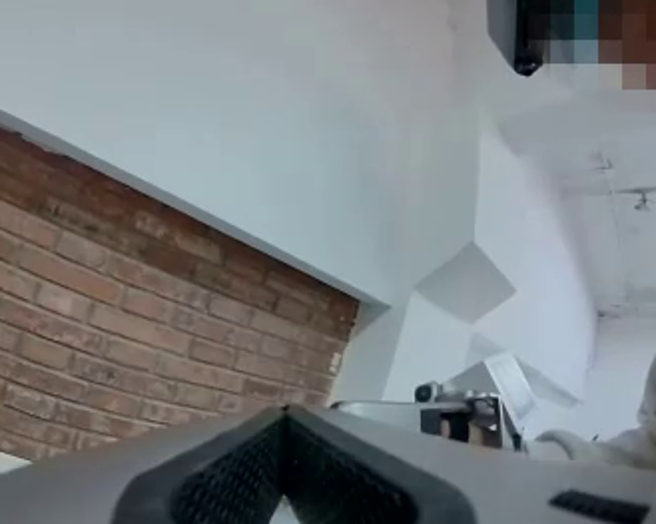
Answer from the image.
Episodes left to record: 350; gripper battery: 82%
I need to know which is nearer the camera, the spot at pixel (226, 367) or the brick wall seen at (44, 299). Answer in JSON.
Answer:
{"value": "brick wall seen at (44, 299)"}
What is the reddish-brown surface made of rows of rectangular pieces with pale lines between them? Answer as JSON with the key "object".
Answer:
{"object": "brick wall"}
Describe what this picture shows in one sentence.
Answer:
A tilted indoor view shows a brick wall beside large white surfaces, with dark gripper parts at the bottom edge and some metallic equipment behind them.
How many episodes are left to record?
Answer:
350 episodes
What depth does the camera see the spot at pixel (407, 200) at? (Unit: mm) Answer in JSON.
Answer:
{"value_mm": 967}
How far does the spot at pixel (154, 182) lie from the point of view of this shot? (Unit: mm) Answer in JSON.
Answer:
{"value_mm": 493}
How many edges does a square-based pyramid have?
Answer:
A square-based pyramid has eight edges.
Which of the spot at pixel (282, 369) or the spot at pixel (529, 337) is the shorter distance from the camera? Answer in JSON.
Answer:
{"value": "spot at pixel (282, 369)"}
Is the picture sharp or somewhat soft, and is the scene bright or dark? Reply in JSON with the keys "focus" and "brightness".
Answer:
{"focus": "somewhat soft", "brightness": "bright"}
